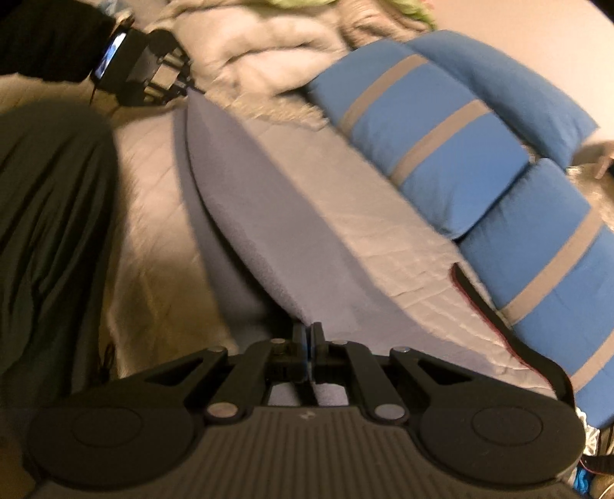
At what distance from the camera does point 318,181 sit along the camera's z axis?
18.29 inches

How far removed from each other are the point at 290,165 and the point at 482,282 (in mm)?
440

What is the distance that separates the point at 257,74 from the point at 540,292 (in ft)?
2.701

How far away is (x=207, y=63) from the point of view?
0.536 meters

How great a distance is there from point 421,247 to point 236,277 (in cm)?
35.4

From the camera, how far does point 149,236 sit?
0.242m

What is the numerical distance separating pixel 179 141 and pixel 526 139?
0.777 metres

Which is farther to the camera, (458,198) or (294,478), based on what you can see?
(458,198)

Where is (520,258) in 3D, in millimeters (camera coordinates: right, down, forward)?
(421, -2, 444)

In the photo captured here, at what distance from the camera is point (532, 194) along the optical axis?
44.0cm

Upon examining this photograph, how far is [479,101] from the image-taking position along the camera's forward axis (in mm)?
529

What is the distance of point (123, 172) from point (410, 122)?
0.603 meters

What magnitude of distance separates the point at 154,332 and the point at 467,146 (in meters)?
0.658

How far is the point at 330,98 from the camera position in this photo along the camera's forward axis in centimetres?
70.5

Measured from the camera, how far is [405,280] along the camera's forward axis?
38.2 centimetres

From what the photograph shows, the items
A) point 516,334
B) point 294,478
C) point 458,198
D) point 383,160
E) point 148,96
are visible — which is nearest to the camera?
point 294,478

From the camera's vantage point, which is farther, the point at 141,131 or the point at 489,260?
the point at 489,260

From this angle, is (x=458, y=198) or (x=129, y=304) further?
(x=458, y=198)

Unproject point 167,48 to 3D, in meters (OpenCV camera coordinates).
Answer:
(-0.191, -0.290, 0.277)

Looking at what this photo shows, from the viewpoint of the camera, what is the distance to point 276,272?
23.0 centimetres

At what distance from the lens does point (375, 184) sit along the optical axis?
0.600 meters

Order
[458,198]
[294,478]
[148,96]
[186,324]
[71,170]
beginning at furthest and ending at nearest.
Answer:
1. [458,198]
2. [148,96]
3. [186,324]
4. [71,170]
5. [294,478]

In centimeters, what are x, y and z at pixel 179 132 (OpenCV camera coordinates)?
(-19.0, -19.1, 36.7)
